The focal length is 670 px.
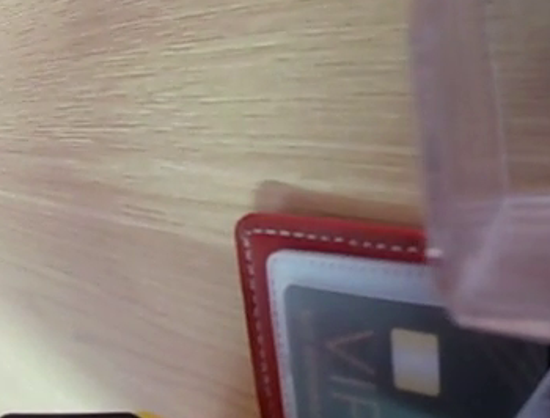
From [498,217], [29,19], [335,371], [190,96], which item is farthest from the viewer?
[29,19]

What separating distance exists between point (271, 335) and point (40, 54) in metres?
0.118

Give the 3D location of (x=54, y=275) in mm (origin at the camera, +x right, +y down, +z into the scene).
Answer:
(-76, 23, 213)

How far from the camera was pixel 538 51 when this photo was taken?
0.085 metres

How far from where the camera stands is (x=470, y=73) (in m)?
0.094

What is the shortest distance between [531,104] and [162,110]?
88 millimetres

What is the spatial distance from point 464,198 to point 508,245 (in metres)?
0.010

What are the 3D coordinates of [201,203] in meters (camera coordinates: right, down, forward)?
(-0.016, -0.001, 0.145)

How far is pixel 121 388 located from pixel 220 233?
3.27 inches

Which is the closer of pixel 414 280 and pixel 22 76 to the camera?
pixel 414 280

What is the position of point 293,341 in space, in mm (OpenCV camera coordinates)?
(3, 25, 125)

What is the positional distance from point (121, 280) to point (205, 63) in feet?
0.234

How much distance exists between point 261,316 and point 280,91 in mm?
44

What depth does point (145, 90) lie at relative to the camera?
0.500ft

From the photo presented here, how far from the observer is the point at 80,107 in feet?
0.580

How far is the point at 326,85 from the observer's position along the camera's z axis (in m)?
0.114

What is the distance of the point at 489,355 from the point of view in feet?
0.314

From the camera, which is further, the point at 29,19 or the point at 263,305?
the point at 29,19

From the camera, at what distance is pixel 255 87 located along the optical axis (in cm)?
12.7

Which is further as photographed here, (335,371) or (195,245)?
(195,245)

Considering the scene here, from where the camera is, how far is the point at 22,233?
0.226 meters

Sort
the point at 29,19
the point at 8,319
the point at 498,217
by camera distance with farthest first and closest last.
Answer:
the point at 8,319 > the point at 29,19 > the point at 498,217

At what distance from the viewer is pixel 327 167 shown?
0.387 feet
